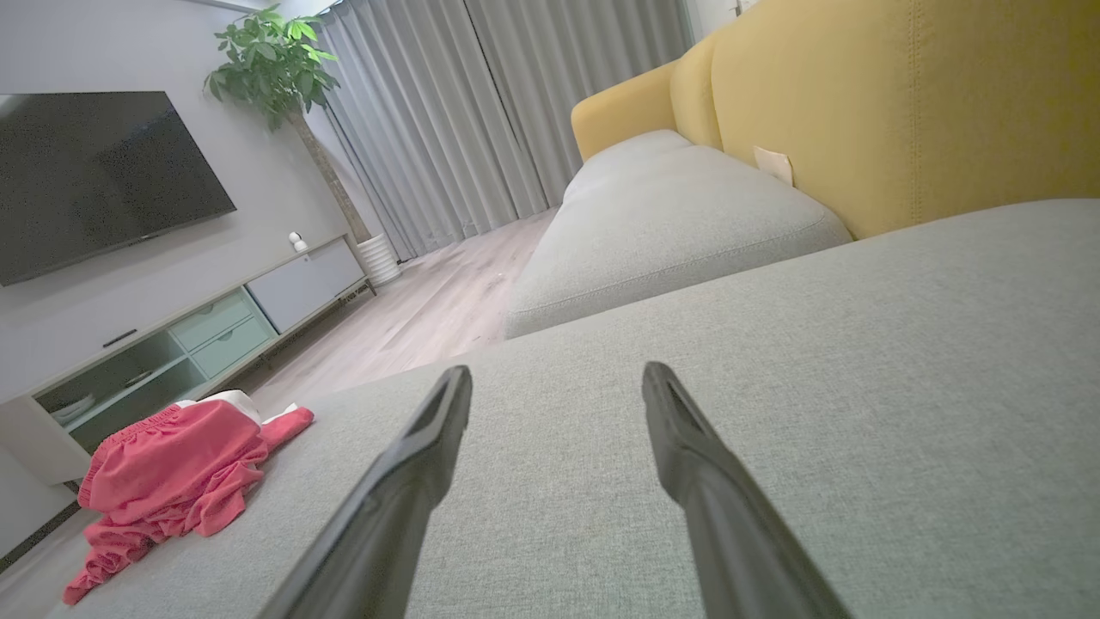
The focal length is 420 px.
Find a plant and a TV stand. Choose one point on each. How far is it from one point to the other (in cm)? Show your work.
Plant: at (275, 60), depth ≈ 275.6 cm
TV stand: at (171, 344), depth ≈ 188.1 cm
Difference in the image plane ≈ 191.1 cm
Depth difference = 275.6 - 188.1 = 87.5 cm
Distance = √(difference in the image plane² + depth difference²) = √(191.1² + 87.5²) = 210.2 cm
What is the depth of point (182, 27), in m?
2.573
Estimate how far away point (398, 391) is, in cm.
49.3
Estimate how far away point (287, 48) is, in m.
2.794
